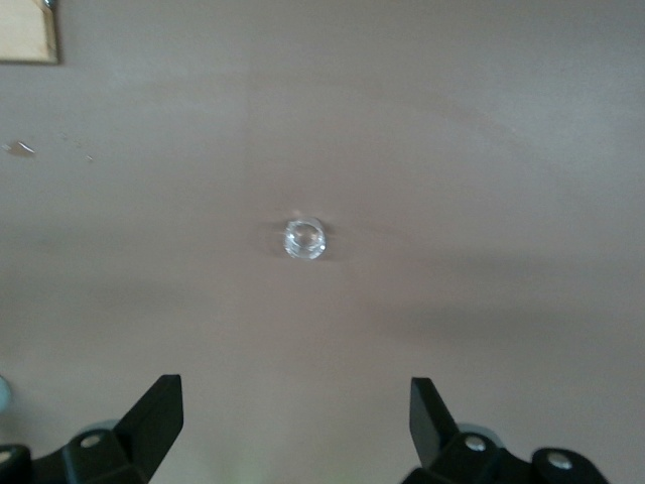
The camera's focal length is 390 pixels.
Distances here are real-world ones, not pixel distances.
[request] dist the point at [235, 65] to the point at [249, 443]?
[reply] approximately 54.6 cm
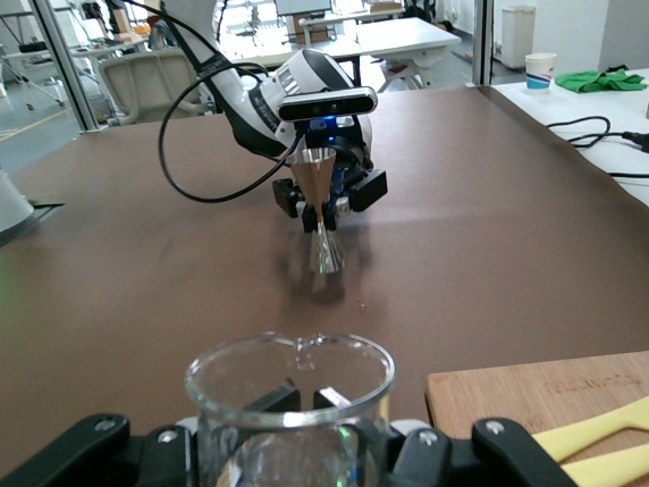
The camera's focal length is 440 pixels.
[request] dist the point at [16, 320] to the cup at [289, 418]?
[reply] approximately 54.3 cm
